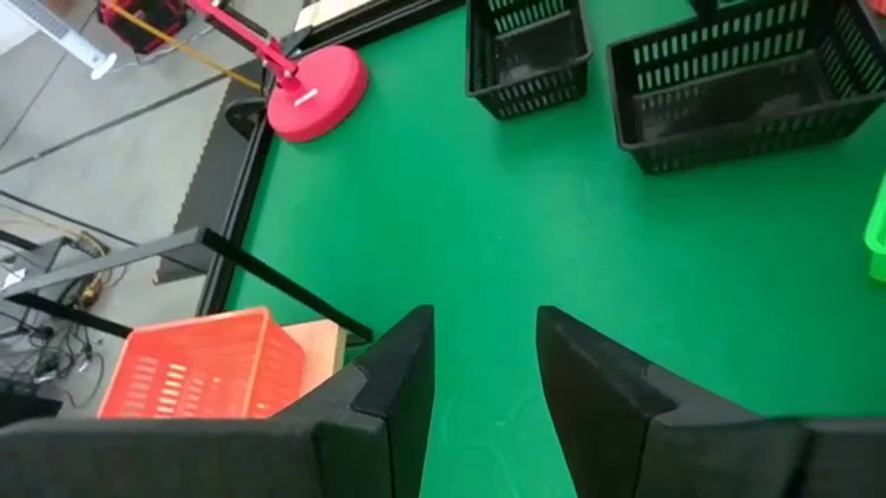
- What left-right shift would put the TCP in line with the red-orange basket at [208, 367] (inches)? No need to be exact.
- Best guess: 9 inches to the left.
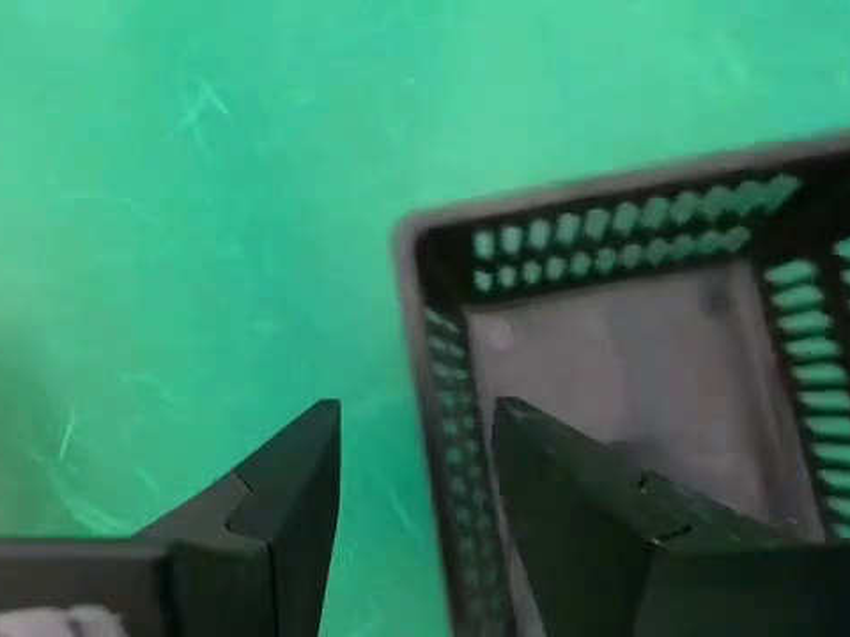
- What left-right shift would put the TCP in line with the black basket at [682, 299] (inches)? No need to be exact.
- Best guess: 3 inches to the right.
